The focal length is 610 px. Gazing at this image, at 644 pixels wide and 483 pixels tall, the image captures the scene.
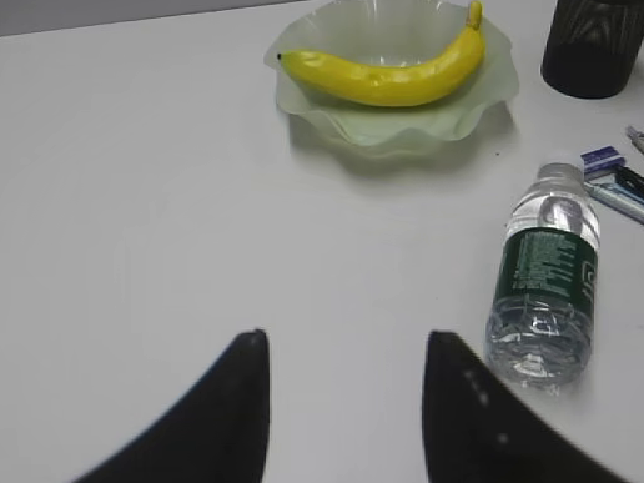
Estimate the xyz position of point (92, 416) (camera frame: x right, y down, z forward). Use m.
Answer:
(-0.140, 0.106, 0.386)

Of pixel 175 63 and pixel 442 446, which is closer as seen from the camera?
pixel 442 446

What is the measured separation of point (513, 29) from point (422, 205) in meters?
0.28

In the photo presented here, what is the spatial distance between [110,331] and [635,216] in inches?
15.28

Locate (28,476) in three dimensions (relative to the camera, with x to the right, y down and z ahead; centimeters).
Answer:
(-16.8, 13.4, 36.5)

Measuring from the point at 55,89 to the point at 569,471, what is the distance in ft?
2.09

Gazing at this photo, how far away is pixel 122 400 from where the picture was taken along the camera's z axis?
39.2 cm

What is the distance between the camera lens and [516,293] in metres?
0.36

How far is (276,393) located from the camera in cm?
38.9

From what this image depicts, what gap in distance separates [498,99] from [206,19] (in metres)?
0.36

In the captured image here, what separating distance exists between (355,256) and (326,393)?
0.360 feet

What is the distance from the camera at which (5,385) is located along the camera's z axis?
40.3 centimetres

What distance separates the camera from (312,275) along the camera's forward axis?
17.53 inches

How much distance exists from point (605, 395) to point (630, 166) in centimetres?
21.2

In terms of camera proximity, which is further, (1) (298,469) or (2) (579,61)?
(2) (579,61)

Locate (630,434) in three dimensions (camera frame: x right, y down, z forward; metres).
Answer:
(0.178, 0.111, 0.361)

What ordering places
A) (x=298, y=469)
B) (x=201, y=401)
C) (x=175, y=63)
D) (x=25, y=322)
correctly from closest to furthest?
(x=201, y=401)
(x=298, y=469)
(x=25, y=322)
(x=175, y=63)

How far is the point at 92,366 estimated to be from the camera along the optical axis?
1.339 ft

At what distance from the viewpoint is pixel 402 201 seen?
48.8 centimetres

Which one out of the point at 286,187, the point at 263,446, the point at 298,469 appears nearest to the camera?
the point at 263,446

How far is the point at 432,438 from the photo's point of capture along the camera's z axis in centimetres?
11.0

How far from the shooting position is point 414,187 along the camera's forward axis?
0.50m

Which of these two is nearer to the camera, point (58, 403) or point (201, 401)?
point (201, 401)
